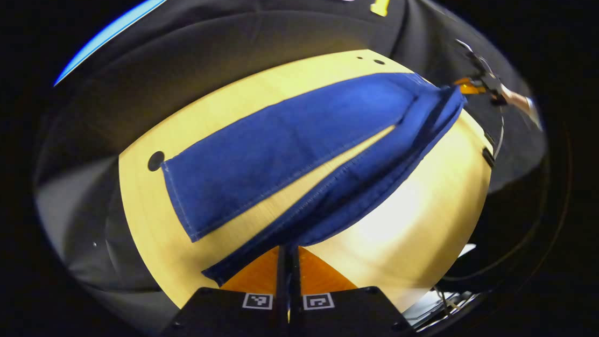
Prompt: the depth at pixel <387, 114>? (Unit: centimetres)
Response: 34.7 centimetres

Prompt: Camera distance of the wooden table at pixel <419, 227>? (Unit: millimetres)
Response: 225 millimetres

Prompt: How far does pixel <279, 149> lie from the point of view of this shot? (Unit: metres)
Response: 0.296 metres

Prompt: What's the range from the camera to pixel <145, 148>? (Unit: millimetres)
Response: 306 millimetres

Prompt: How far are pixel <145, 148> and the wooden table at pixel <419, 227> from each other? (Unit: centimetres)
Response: 63.0 centimetres

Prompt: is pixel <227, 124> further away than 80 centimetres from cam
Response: no

